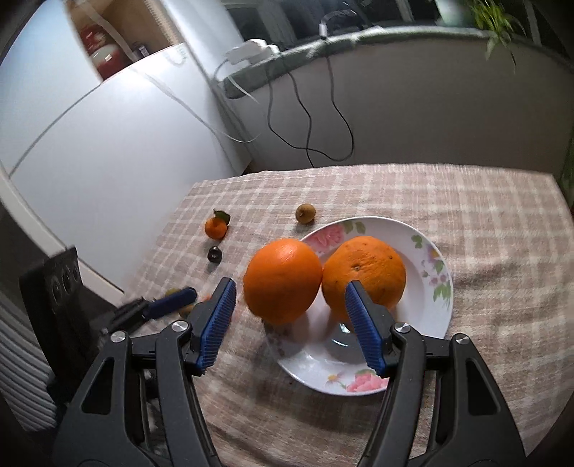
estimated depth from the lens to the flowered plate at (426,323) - 14 cm
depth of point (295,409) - 15 cm
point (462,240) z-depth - 19 cm
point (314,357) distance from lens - 17 cm
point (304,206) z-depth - 30 cm
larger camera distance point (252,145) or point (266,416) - point (252,145)
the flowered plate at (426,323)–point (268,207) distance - 29 cm
